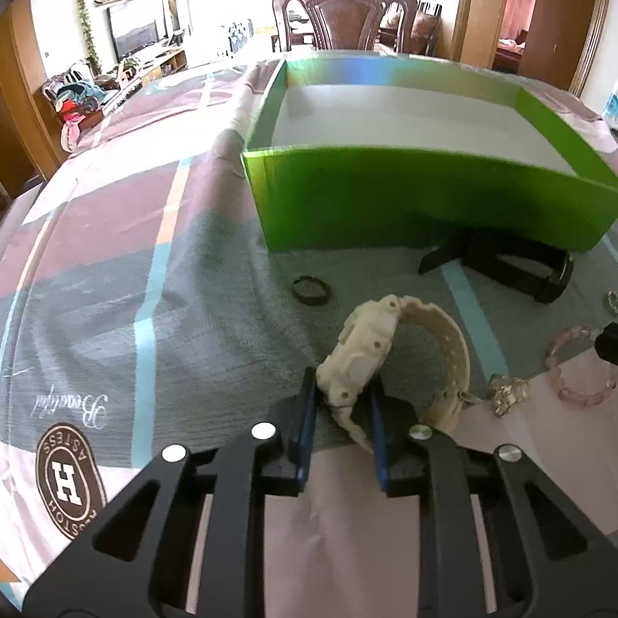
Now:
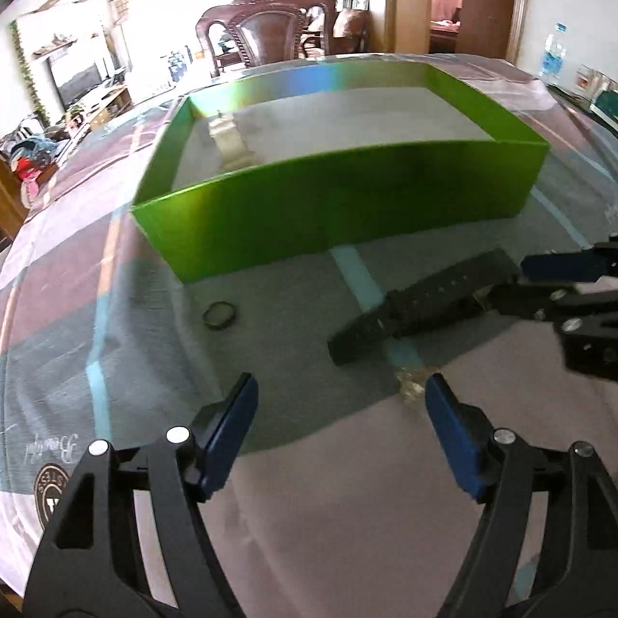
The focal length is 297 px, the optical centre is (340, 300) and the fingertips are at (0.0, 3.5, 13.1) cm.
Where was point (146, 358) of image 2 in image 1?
[217, 323]
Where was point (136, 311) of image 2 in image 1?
[209, 270]
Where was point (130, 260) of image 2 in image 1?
[206, 213]
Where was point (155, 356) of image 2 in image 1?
[228, 323]
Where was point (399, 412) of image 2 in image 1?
[488, 420]
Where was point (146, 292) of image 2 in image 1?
[221, 251]
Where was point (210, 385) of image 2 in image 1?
[303, 362]
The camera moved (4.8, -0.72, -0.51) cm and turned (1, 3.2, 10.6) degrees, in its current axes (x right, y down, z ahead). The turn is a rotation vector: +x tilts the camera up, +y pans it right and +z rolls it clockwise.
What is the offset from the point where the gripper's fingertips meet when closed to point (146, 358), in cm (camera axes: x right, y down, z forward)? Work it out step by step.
Same point in image 1: (217, 323)
Lens distortion: too large to triangulate
Estimated depth ≈ 14.8 cm
Right of the camera ≈ -11.6 cm
Down from the camera ≈ 3.4 cm
Offset = (right, down, depth) - fingertips = (-11.6, 3.4, 14.8) - (0.0, 3.5, 13.1) = (-11.6, -0.1, 1.7) cm
Would closing now pinch that exact spot? no
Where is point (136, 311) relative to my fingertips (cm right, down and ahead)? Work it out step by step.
Same point in image 1: (209, 270)
Lens distortion: too large to triangulate
Estimated depth ≈ 15.9 cm
Right of the camera ≈ -13.2 cm
Down from the camera ≈ 0.7 cm
Offset = (right, down, depth) - fingertips = (-13.2, 0.7, 15.9) - (0.0, 3.5, 13.1) = (-13.2, -2.8, 2.8) cm
Would closing now pinch that exact spot? no
